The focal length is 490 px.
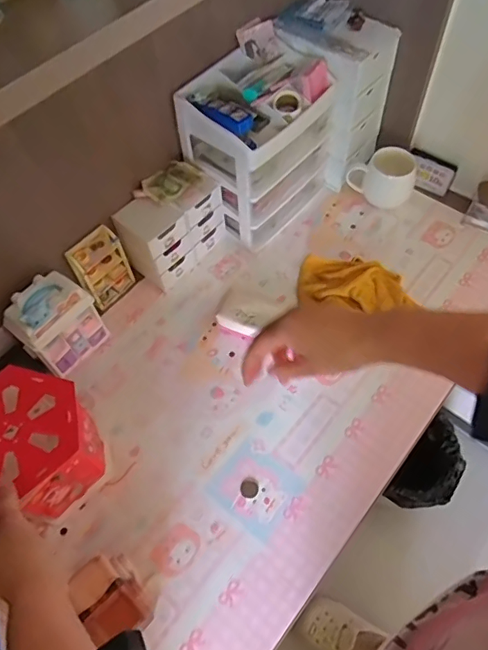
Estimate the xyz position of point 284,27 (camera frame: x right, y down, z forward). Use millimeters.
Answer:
(66, -484, 798)

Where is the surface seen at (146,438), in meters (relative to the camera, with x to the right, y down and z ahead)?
(-0.136, 0.158, 0.685)

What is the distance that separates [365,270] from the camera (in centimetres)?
80.7

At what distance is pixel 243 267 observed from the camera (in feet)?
2.814

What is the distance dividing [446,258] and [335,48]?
0.387 meters

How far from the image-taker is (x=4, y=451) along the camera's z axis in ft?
1.846

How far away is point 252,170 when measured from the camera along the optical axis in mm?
706

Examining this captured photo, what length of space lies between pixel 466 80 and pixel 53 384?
0.740m

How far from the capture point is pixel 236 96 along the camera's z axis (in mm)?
754

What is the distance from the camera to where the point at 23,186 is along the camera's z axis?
2.020 ft

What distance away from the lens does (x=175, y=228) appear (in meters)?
0.757

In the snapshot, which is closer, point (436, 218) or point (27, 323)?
point (27, 323)

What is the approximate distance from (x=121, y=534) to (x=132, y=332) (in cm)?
29.7

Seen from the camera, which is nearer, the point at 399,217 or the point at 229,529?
the point at 229,529

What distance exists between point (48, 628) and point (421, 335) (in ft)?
1.241

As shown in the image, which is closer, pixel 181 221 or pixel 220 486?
pixel 220 486

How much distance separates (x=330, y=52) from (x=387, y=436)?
23.07 inches

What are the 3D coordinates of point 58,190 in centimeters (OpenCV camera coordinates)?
(-24.8, -18.0, 65.6)

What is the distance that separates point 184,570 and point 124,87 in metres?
0.621

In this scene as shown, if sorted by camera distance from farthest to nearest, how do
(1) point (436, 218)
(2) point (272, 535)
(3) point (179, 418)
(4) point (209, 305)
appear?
(1) point (436, 218) > (4) point (209, 305) > (3) point (179, 418) > (2) point (272, 535)

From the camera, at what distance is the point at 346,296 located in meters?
0.784

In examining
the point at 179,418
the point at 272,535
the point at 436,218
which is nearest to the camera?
the point at 272,535

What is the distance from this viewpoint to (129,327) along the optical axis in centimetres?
78.1
